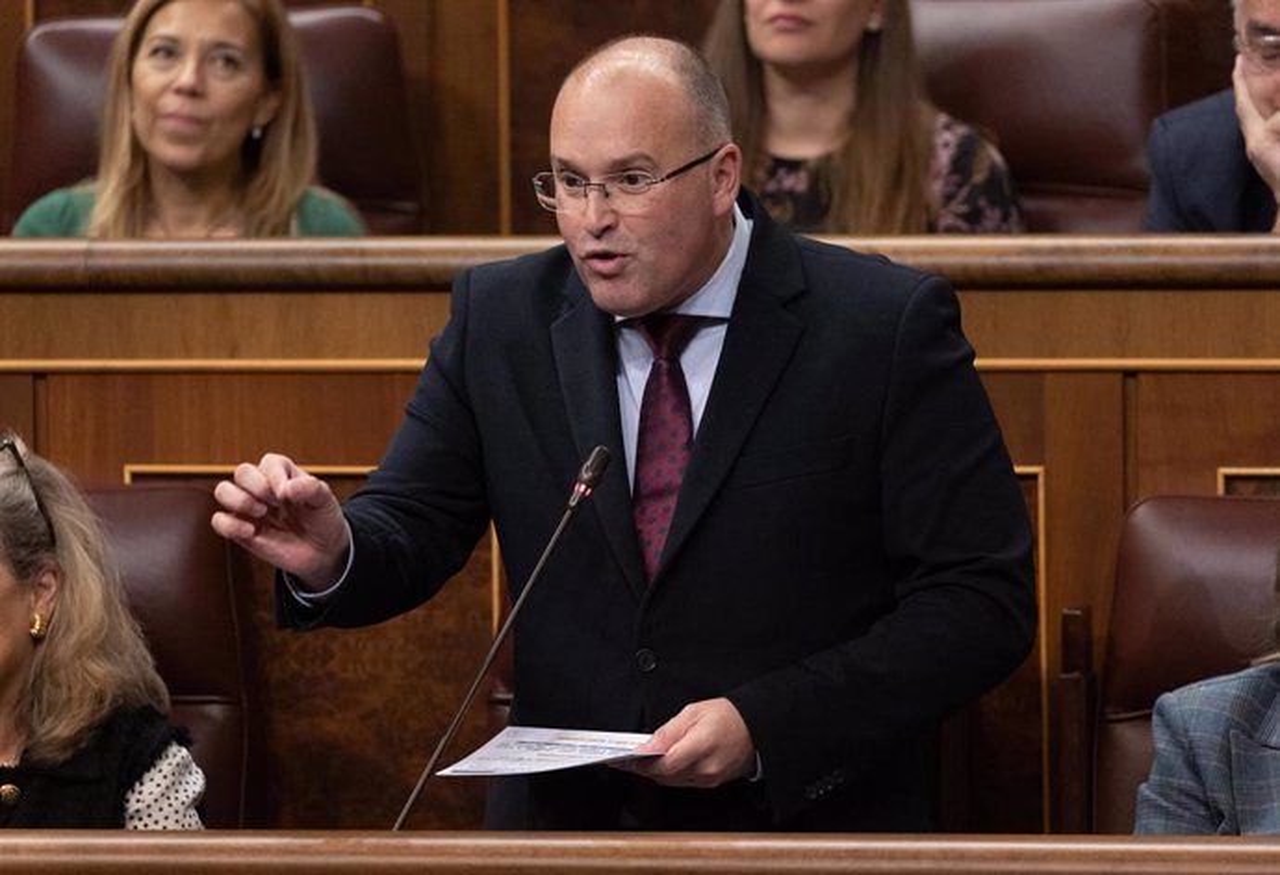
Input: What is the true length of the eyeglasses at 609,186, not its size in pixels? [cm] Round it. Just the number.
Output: 17
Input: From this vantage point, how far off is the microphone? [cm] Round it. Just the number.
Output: 295
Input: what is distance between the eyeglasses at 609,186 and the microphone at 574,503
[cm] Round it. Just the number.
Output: 31
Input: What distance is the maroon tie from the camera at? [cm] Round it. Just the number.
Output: 319
